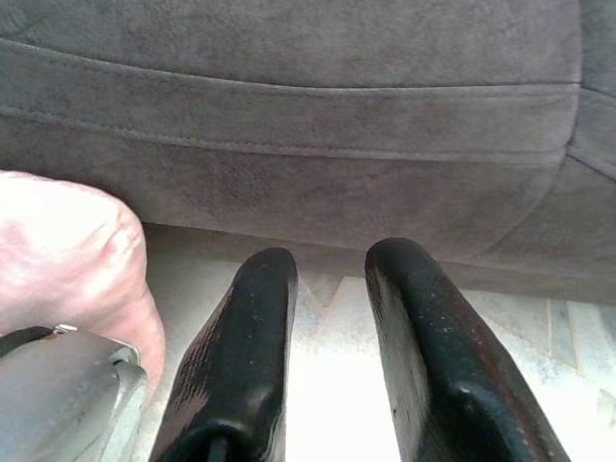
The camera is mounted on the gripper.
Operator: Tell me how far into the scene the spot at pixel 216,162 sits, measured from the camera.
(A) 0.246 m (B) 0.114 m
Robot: (A)
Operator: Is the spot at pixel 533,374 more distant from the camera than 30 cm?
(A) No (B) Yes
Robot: (B)
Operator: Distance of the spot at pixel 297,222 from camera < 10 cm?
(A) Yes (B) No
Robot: (B)
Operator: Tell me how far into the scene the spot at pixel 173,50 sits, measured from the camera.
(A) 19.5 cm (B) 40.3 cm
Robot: (A)
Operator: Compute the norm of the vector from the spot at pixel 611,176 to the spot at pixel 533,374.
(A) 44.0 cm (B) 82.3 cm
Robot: (A)
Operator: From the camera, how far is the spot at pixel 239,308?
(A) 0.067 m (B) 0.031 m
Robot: (A)
